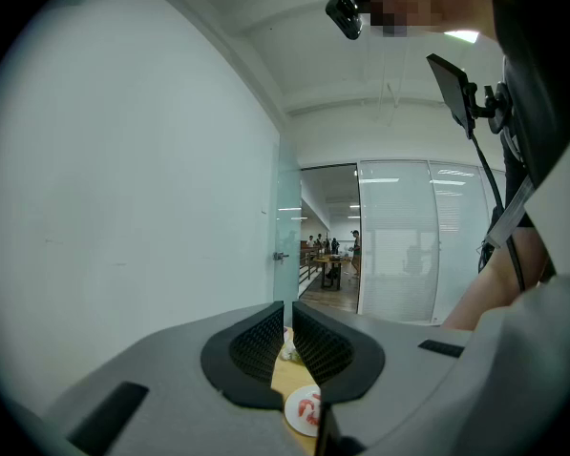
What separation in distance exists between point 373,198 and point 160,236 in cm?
222.0

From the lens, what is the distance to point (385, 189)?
5.697 feet

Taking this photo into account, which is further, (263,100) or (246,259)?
(263,100)

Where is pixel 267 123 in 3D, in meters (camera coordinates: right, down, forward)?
(-0.188, -1.127, 1.358)

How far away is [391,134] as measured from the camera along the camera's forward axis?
1705 millimetres

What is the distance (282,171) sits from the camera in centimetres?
157.2

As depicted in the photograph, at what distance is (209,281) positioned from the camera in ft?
2.436

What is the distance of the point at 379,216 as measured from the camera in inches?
68.83

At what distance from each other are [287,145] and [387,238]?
1775 mm

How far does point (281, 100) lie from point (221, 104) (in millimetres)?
1762

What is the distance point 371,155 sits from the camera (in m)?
1.820

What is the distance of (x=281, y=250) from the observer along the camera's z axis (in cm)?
145.2

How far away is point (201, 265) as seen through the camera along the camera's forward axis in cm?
70.4

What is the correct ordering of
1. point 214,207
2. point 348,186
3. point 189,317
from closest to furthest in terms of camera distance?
point 189,317
point 214,207
point 348,186

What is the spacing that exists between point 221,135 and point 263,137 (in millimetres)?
593

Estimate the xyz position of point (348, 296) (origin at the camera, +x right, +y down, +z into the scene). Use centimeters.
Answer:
(137.3, 149.0, 280.4)

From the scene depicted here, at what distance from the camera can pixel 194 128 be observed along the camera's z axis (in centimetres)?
62.2

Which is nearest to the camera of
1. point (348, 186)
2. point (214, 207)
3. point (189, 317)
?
point (189, 317)

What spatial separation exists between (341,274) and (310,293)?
1.179 meters

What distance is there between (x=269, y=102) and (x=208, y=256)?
2.238 m

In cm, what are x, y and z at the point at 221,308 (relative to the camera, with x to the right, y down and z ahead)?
(-40.4, 51.3, 80.5)

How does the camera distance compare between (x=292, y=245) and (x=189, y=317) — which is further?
(x=292, y=245)
